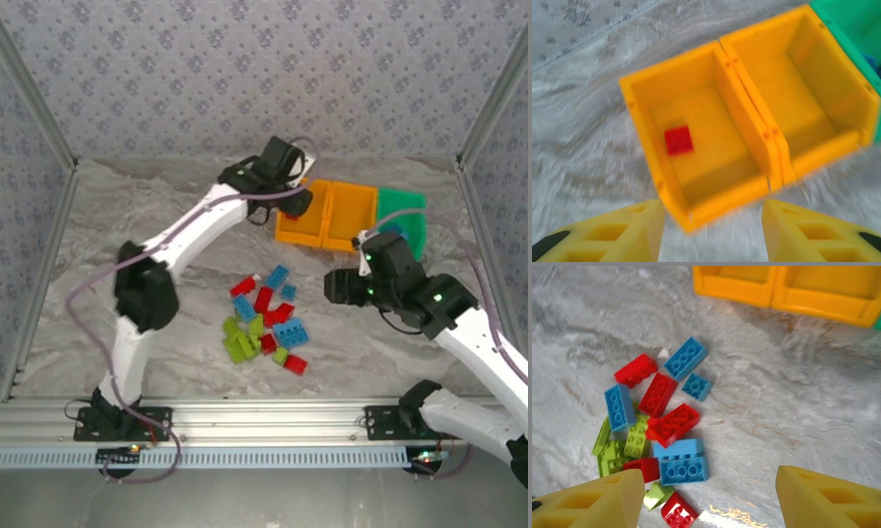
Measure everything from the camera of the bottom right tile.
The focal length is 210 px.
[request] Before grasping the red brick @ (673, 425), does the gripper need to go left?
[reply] yes
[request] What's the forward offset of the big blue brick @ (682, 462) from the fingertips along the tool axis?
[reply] ~15.8 cm
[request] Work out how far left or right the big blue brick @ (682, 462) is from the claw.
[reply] left 3.5 cm
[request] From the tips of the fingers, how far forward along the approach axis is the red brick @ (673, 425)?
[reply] ~17.3 cm
